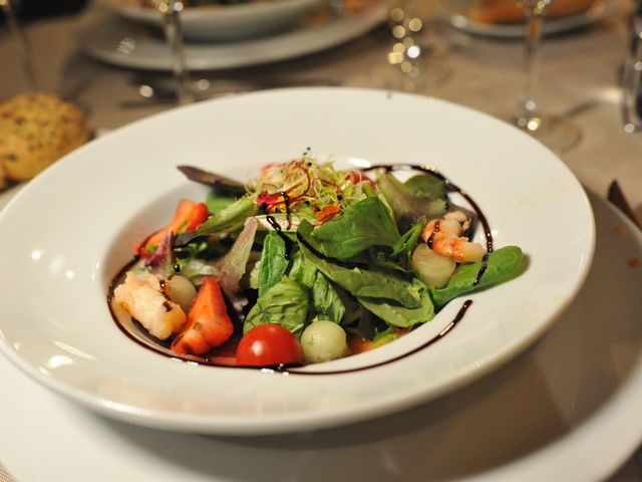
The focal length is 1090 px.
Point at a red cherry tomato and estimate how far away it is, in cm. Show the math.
Location: (269, 346)
Edges: (237, 347), (302, 348)
Size in the image = √((302 - 237)² + (348 - 347)²) = 65 px
Real size ≈ 2.8 cm
Depth = focal length · real size / size in the image = 1090 · 2.8 / 65 = 47.0 cm
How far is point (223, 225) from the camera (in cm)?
52.4
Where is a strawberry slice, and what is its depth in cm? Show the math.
Location: (205, 321)
Edges: (192, 353), (218, 283)
Size in the image = √((218 - 192)² + (353 - 283)²) = 75 px
Real size ≈ 3.4 cm
Depth = focal length · real size / size in the image = 1090 · 3.4 / 75 = 49.4 cm
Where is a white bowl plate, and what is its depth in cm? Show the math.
Location: (220, 53)
Edges: (84, 47), (385, 17)
Size in the image = √((385 - 84)² + (47 - 17)²) = 302 px
Real size ≈ 22.8 cm
Depth = focal length · real size / size in the image = 1090 · 22.8 / 302 = 82.3 cm
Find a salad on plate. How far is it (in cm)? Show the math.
Location: (307, 264)
Edges: (108, 297), (515, 246)
Size in the image = √((515 - 108)² + (297 - 246)²) = 410 px
Real size ≈ 18.9 cm
Depth = focal length · real size / size in the image = 1090 · 18.9 / 410 = 50.2 cm
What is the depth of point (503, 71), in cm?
79.4
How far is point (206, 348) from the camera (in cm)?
48.5
